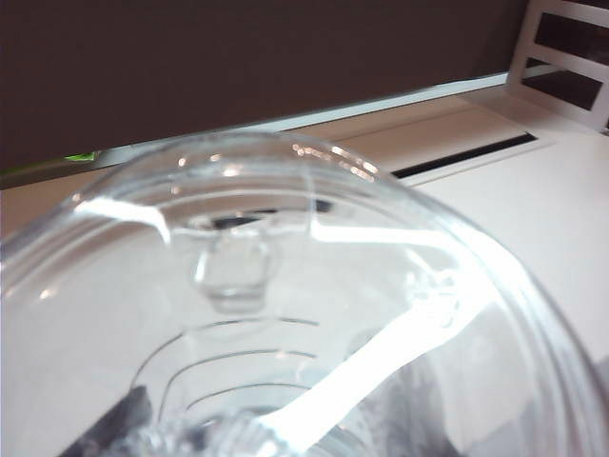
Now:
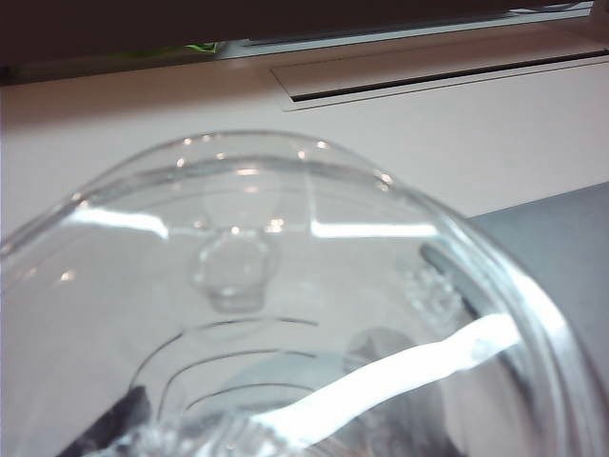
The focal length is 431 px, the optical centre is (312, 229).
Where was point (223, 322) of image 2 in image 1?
moved
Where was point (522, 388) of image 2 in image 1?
out of view
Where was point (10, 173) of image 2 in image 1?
out of view
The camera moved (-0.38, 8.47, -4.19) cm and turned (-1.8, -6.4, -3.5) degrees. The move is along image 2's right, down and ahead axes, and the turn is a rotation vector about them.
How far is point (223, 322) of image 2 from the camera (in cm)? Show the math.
Same point in image 1: it moved, so can't triangulate
Depth ≈ 20.9 cm
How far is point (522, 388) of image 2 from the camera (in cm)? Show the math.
Same point in image 1: out of view, so can't triangulate
Depth ≈ 18.1 cm
